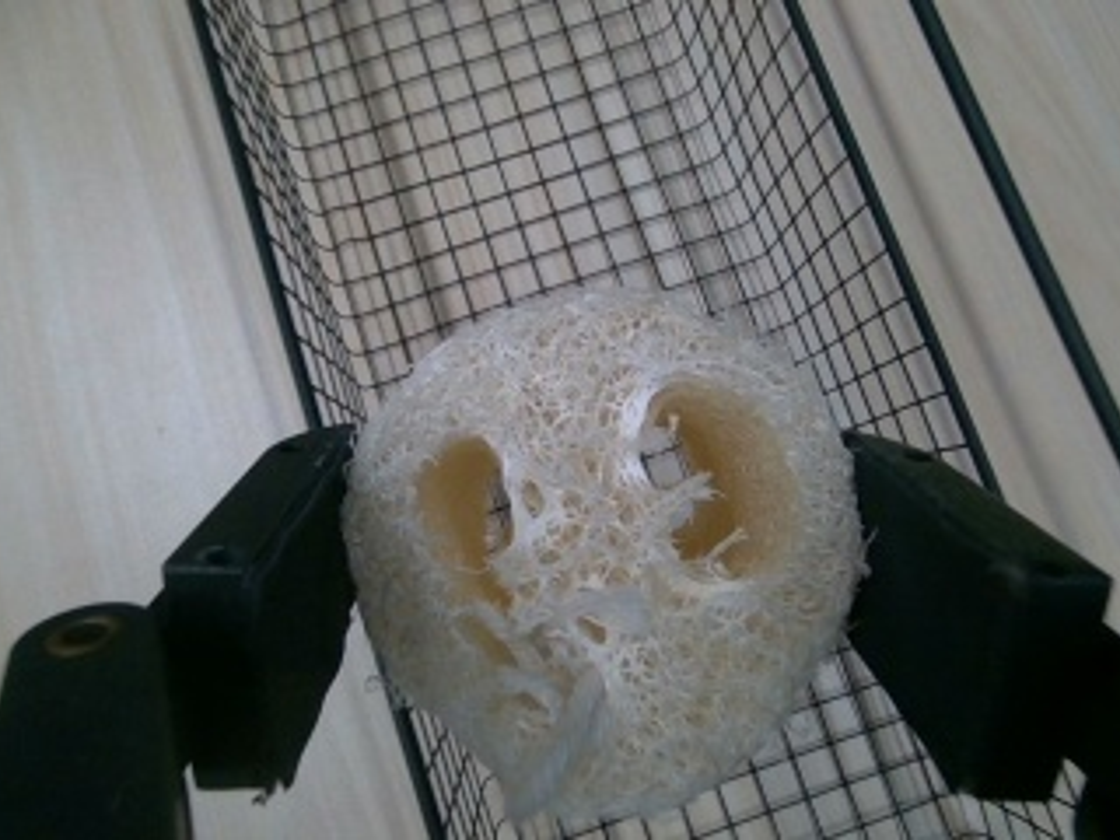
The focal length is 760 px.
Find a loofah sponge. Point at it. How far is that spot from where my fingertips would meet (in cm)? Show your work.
Where the fingertips would meet: pixel (577, 464), depth: about 11.2 cm
Loofah sponge: pixel (603, 600), depth: about 7.7 cm
Forward = object depth - fingertip depth = 7.7 - 11.2 = -3.5 cm
Right of the fingertips: about 0.0 cm
Down from the fingertips: about 1.2 cm
Straight-line distance = sqrt(forward^2 + right^2 + down^2) = sqrt((-3.5)^2 + 0.0^2 + 1.2^2) = 3.7 cm
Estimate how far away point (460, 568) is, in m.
0.08
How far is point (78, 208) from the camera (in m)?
0.27
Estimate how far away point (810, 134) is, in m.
0.27
